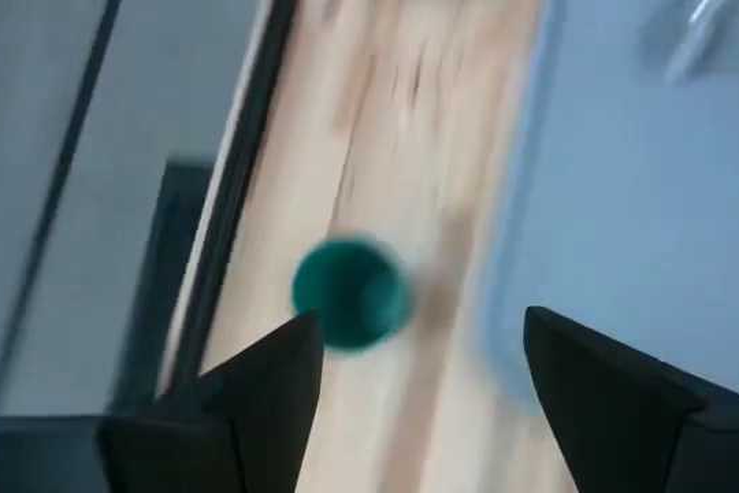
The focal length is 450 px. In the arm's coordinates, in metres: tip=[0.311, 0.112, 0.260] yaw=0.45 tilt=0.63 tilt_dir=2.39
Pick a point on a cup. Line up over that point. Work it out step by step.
Cup: at (353, 286)
Going straight down, the gripper lands at: (477, 348)
Gap right in the image ≈ -0.103 m
Gap up in the image ≈ 0.052 m
Image right, in the arm's axes = (cos(yaw), sin(yaw)) = (cos(0.45), sin(0.45)) = (0.900, 0.435)
Image up, in the arm's axes = (-sin(yaw), cos(yaw)) = (-0.435, 0.900)
Move = gap right × image right + gap up × image up = -0.103 × (0.900, 0.435) + 0.052 × (-0.435, 0.900) = (-0.115, 0.002) m
New position = tip + move = (0.311, 0.112) + (-0.115, 0.002) = (0.196, 0.114) m
Distance to move = √((-0.115)² + 0.002²) = 0.115 m
Already lined up (within 0.02 m)? 0.115 ≥ 0.02, so no
